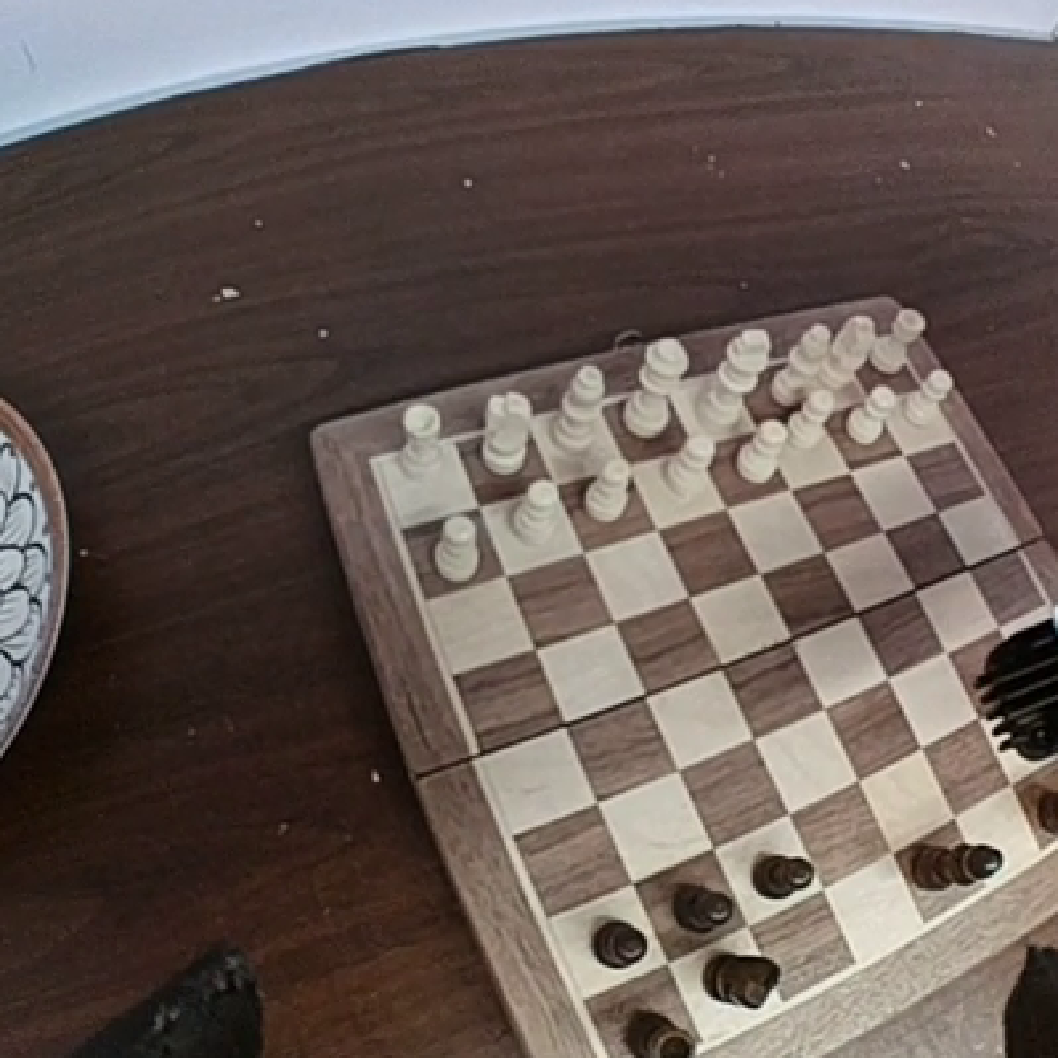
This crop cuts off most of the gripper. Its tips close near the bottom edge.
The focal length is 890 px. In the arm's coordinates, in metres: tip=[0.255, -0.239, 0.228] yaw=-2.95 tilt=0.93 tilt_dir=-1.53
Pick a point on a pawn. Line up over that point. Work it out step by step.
Pawn: pixel (460, 547)
Where the gripper would land: (515, 993)
Offset right in the picture ≈ -0.027 m
Offset up in the picture ≈ 0.145 m
Picture right, in the arm's axes = (cos(yaw), sin(yaw)) = (cos(-2.95), sin(-2.95)) = (-0.982, -0.190)
Picture up, in the arm's axes = (-sin(yaw), cos(yaw)) = (0.190, -0.982)
Move = offset right × picture right + offset up × picture up = -0.027 × (-0.982, -0.190) + 0.145 × (0.190, -0.982) = (0.054, -0.137) m
New position = tip + move = (0.255, -0.239) + (0.054, -0.137) = (0.309, -0.376) m
Distance to move = √(0.054² + (-0.137)²) = 0.147 m
Lined up before the move (within 0.02 m)? 0.147 ≥ 0.02, so no
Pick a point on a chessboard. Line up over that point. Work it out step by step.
Chessboard: pixel (706, 682)
Where the gripper would land: (515, 993)
Offset right in the picture ≈ 0.064 m
Offset up in the picture ≈ 0.110 m
Picture right, in the arm's axes = (cos(yaw), sin(yaw)) = (cos(-2.95), sin(-2.95)) = (-0.982, -0.190)
Picture up, in the arm's axes = (-sin(yaw), cos(yaw)) = (0.190, -0.982)
Move = offset right × picture right + offset up × picture up = 0.064 × (-0.982, -0.190) + 0.110 × (0.190, -0.982) = (-0.042, -0.120) m
New position = tip + move = (0.255, -0.239) + (-0.042, -0.120) = (0.213, -0.359) m
Distance to move = √((-0.042)² + (-0.120)²) = 0.127 m
Lined up before the move (within 0.02 m)? 0.127 ≥ 0.02, so no
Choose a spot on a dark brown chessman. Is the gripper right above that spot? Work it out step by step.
Dark brown chessman: pixel (937, 868)
Where the gripper would land: (515, 993)
Offset right in the picture ≈ 0.144 m
Offset up in the picture ≈ 0.040 m
Picture right, in the arm's axes = (cos(yaw), sin(yaw)) = (cos(-2.95), sin(-2.95)) = (-0.982, -0.190)
Picture up, in the arm's axes = (-sin(yaw), cos(yaw)) = (0.190, -0.982)
Move = offset right × picture right + offset up × picture up = 0.144 × (-0.982, -0.190) + 0.040 × (0.190, -0.982) = (-0.134, -0.067) m
New position = tip + move = (0.255, -0.239) + (-0.134, -0.067) = (0.121, -0.306) m
Distance to move = √((-0.134)² + (-0.067)²) = 0.150 m
Lined up (within 0.02 m)? 0.150 ≥ 0.02, so no
